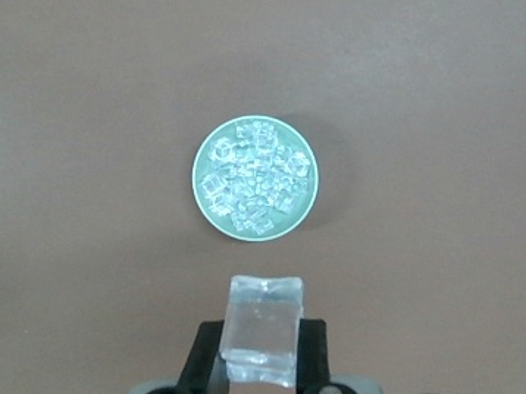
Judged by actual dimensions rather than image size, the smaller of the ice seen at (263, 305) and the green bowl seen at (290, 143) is the ice.
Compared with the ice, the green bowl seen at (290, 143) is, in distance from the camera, farther.
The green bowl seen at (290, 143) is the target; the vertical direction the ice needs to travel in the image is up.
